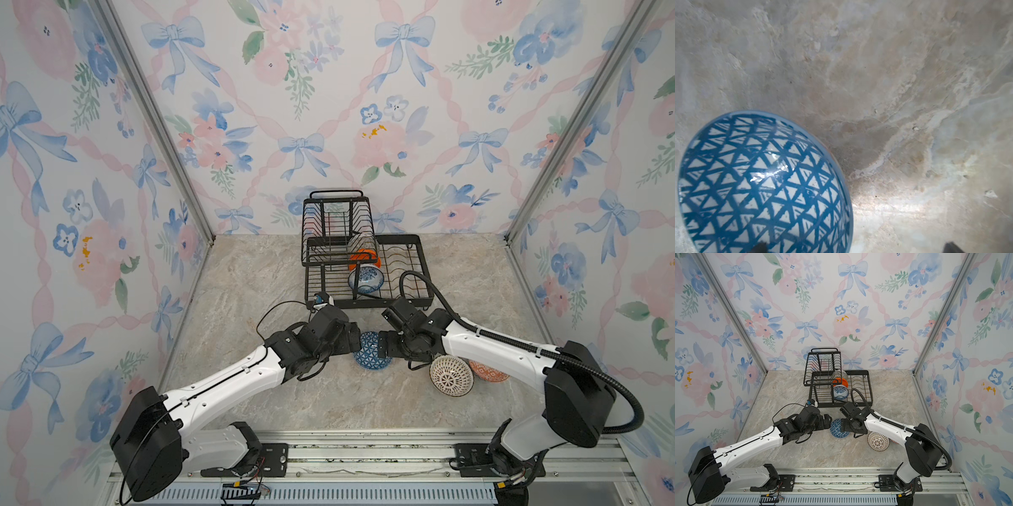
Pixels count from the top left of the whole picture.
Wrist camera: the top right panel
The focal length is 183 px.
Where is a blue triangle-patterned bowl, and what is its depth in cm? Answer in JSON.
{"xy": [760, 201], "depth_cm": 15.8}
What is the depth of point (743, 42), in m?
0.15
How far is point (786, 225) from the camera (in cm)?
15.9
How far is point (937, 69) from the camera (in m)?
0.13
